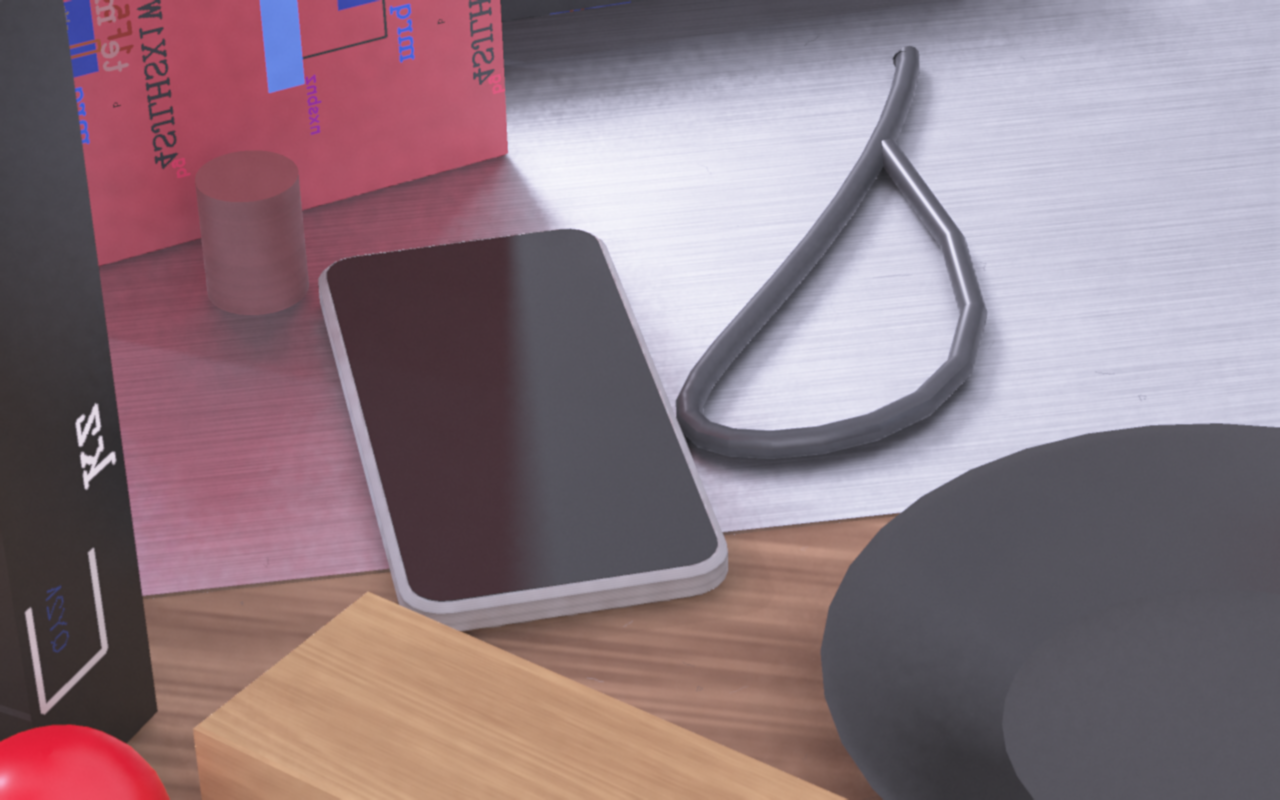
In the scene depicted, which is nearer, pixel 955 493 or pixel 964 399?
pixel 955 493

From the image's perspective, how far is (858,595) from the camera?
27.66 inches

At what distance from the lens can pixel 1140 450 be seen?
744mm

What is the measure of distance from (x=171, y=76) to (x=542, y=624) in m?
0.188

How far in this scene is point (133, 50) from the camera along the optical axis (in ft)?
2.720

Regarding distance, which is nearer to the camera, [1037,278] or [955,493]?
[955,493]

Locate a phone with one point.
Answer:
[516,432]

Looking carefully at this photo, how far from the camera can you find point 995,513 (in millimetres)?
731

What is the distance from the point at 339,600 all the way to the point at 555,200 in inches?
6.70

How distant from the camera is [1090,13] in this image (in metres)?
0.953

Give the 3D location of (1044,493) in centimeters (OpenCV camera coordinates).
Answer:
(8.6, 2.0, 73.7)

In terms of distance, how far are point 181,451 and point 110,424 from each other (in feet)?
0.400

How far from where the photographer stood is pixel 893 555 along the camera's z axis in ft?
2.345

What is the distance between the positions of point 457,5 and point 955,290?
0.479 ft

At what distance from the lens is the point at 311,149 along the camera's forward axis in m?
0.866

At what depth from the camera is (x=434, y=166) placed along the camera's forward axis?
2.908ft

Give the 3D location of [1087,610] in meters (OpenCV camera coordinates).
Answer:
(0.093, 0.044, 0.723)

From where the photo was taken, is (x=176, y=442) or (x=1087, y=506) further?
(x=176, y=442)
